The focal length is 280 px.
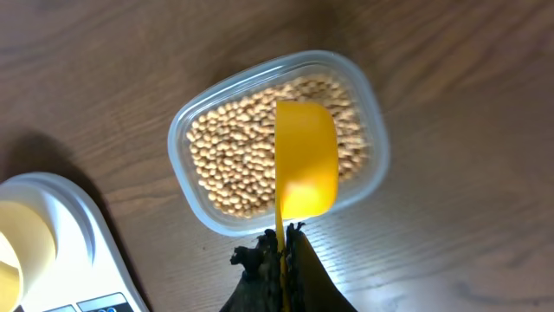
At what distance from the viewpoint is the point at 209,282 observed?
1.062 feet

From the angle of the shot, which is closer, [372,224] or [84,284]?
[372,224]

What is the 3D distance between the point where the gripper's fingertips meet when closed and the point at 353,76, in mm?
144

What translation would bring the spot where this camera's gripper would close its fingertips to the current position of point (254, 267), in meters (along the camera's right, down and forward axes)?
(-0.005, -0.007, -0.024)

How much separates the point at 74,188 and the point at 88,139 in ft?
0.187

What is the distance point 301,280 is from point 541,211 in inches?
12.04

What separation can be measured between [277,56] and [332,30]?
0.184 feet

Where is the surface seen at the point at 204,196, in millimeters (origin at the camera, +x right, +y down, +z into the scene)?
(-58, 35, 236)

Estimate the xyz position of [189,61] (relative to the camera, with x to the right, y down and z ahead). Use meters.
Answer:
(-0.087, -0.094, 0.285)

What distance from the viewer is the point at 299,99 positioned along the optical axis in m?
0.228

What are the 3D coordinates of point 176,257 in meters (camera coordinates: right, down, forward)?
(-0.114, 0.120, 0.325)

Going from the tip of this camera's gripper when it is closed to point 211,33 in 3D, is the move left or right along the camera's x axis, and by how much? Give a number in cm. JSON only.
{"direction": "left", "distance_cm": 6.2}

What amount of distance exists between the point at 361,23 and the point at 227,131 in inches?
6.10

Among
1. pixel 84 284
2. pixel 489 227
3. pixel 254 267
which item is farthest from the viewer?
pixel 84 284

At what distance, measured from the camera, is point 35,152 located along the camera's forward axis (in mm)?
332

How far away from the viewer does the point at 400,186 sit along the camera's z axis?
271 mm

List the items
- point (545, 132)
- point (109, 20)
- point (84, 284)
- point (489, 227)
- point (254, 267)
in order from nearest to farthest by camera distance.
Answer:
1. point (254, 267)
2. point (545, 132)
3. point (489, 227)
4. point (109, 20)
5. point (84, 284)

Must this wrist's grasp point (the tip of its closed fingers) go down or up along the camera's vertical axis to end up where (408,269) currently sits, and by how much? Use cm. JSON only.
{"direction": "down", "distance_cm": 8.1}

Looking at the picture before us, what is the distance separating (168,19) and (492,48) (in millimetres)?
301

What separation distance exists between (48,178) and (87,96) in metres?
0.101

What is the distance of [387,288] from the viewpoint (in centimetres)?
29.0

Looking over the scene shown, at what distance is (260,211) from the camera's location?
0.763 ft

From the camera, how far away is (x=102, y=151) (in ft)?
1.040

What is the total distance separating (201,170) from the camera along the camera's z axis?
0.236m

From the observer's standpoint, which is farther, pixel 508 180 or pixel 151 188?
pixel 151 188

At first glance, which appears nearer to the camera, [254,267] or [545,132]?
[254,267]

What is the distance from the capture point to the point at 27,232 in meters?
0.270
